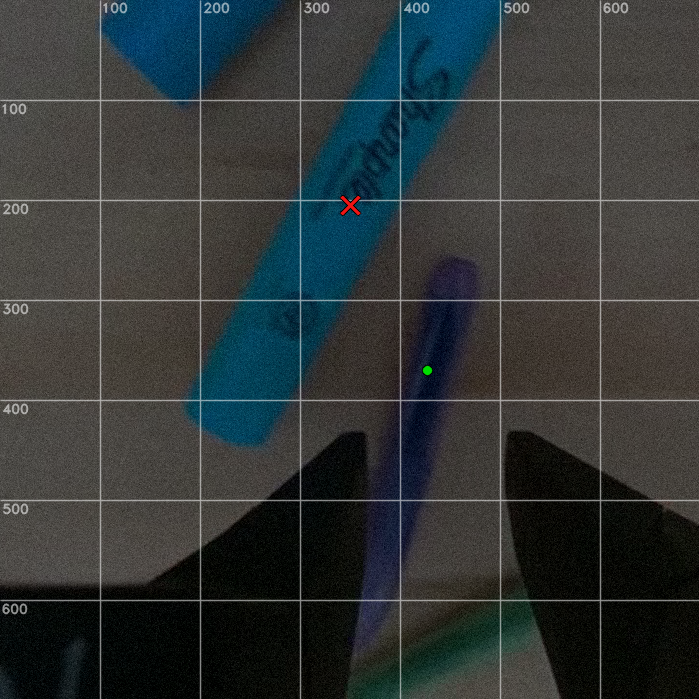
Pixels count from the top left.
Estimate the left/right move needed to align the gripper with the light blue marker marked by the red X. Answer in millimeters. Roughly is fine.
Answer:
Left 16 millimeters.
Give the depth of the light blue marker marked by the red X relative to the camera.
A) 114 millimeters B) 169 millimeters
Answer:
A) 114 millimeters
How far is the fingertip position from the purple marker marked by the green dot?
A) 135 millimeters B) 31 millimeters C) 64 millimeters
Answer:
B) 31 millimeters
